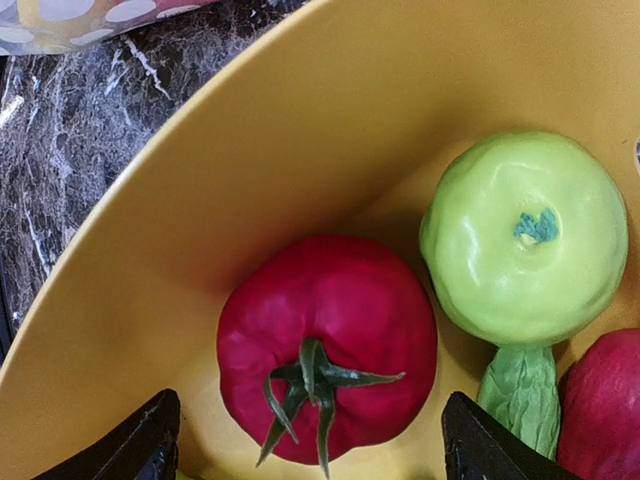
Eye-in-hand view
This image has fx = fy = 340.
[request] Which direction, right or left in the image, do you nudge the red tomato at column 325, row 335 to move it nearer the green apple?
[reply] Right.
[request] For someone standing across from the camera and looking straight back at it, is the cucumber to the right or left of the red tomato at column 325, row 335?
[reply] Left.
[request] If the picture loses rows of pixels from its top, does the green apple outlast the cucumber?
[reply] No.
